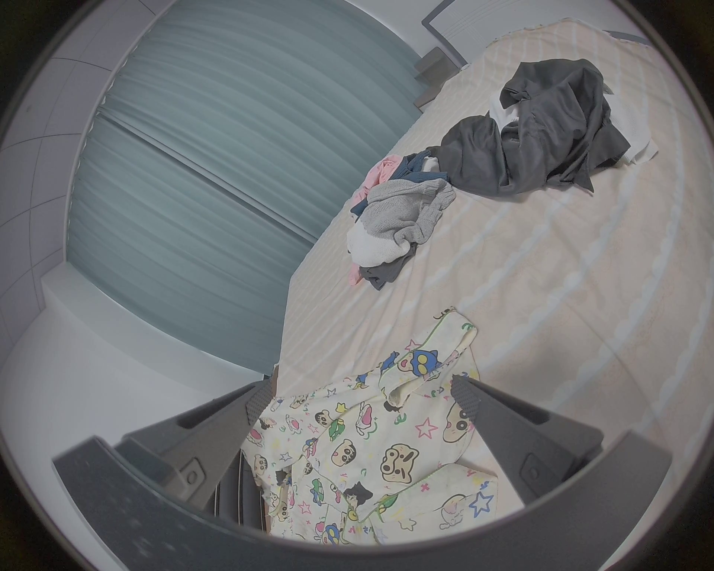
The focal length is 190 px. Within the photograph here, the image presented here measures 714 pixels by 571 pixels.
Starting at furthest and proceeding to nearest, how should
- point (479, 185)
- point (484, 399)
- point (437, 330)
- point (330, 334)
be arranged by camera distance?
point (330, 334), point (479, 185), point (437, 330), point (484, 399)

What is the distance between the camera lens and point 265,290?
1.565 m

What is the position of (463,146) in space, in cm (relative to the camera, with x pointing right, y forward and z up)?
(24.7, 34.9, 32.2)

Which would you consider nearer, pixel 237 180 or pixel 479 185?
pixel 479 185

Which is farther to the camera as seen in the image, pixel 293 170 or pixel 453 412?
pixel 293 170

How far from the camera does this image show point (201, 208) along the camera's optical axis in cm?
110.1

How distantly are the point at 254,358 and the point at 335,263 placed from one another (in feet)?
5.890

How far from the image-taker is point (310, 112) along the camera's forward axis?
98.7 centimetres

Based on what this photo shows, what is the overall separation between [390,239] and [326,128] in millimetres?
1239

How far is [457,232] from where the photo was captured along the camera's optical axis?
0.307 m

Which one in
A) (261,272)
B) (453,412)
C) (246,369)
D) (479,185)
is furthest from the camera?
(246,369)

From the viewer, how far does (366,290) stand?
0.451 metres

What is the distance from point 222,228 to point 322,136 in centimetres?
96.9

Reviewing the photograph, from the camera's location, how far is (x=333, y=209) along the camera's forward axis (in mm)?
1360

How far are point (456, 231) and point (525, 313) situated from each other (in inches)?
7.48

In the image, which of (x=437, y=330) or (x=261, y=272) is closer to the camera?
(x=437, y=330)

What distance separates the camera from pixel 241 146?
0.985 meters

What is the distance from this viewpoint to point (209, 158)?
37.31 inches

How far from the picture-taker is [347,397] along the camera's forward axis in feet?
1.013

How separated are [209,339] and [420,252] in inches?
83.31

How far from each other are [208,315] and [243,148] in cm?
142.3

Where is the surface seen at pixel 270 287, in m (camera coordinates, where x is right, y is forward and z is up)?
(-0.733, 1.562, -0.011)

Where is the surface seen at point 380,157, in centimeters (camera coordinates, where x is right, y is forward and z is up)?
(17.4, 123.9, 94.1)
